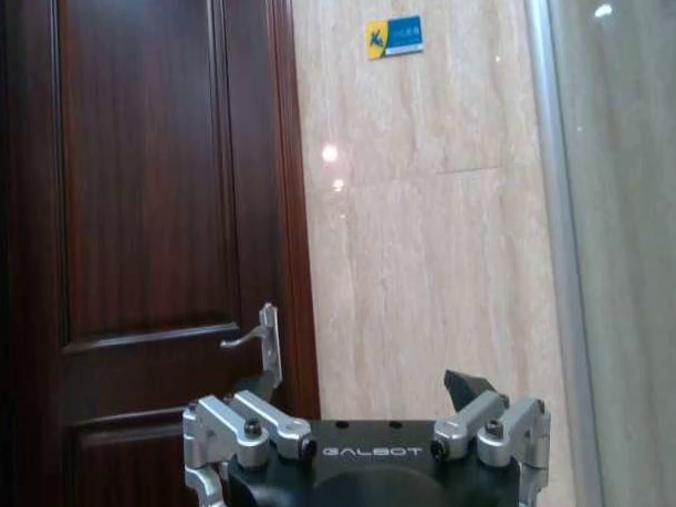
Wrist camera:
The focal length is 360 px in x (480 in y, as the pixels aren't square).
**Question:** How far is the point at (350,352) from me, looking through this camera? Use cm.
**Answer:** Relative to the camera, the point at (350,352) sits at a depth of 73.9 centimeters.

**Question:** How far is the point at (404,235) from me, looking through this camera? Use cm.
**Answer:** The distance from the camera to the point at (404,235) is 75.7 centimeters.

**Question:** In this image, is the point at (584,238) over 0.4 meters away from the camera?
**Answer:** Yes

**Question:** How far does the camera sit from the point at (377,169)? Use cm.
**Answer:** The distance between the lens and the point at (377,169) is 76.7 centimeters.

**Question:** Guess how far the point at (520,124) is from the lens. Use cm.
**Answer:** The point at (520,124) has a depth from the camera of 77.7 centimeters.

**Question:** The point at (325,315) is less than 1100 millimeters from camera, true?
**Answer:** Yes

